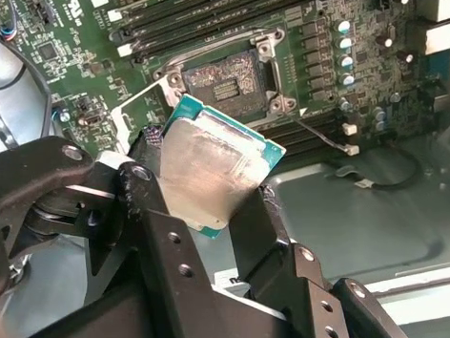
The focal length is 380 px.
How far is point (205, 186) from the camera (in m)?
0.149
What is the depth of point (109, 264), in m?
0.100
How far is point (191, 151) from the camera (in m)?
0.140
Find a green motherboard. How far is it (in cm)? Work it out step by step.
Pixel: (274, 48)
Edges: (34, 63), (424, 63)
Span in pixels = 424 - 34 = 390 px
True span: about 30.0 cm
Depth = focal length * true span / span in pixels = 380 * 30.0 / 390 = 29.2 cm
